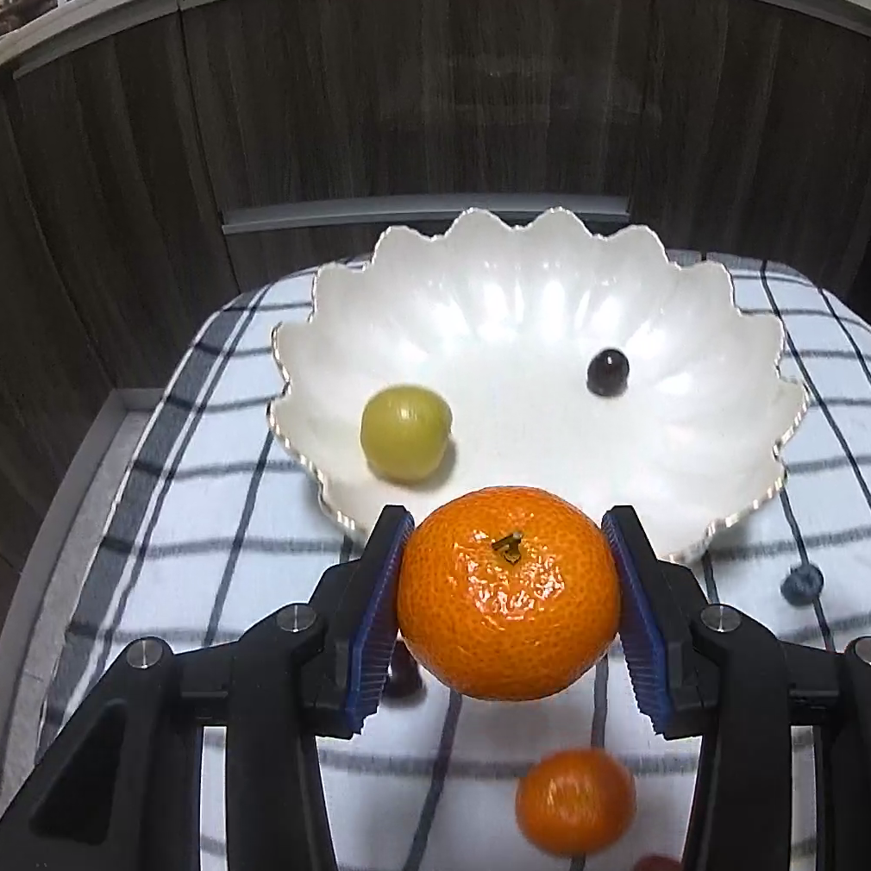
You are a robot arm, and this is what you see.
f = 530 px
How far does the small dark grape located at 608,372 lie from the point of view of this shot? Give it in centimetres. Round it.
31 cm
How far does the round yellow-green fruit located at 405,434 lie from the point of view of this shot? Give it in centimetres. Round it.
25 cm
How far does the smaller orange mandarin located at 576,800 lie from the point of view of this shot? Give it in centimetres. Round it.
14 cm
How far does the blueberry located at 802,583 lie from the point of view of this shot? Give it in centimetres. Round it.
22 cm
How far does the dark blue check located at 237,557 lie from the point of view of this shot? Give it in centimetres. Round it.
24 cm
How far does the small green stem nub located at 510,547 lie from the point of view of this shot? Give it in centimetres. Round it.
9 cm
